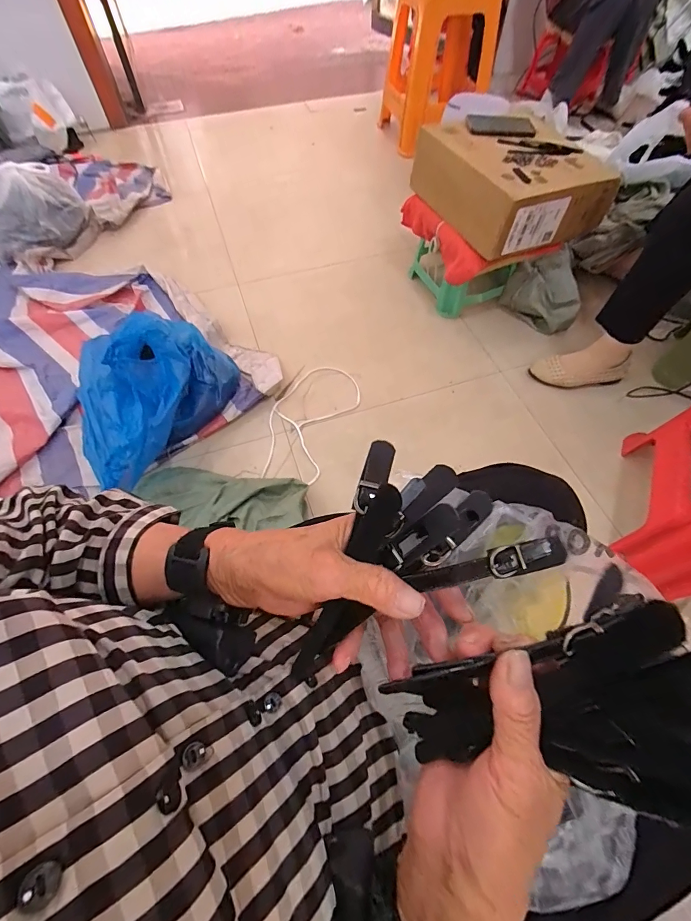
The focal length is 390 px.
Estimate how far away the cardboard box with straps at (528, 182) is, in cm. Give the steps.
Edges: (410, 187), (619, 187)
Physical span ≈ 52.2 cm
Apparent span = 619 - 410 = 209 px
Depth = focal length · physical span / apparent span = 390 · 52.2 / 209 = 97.4 cm
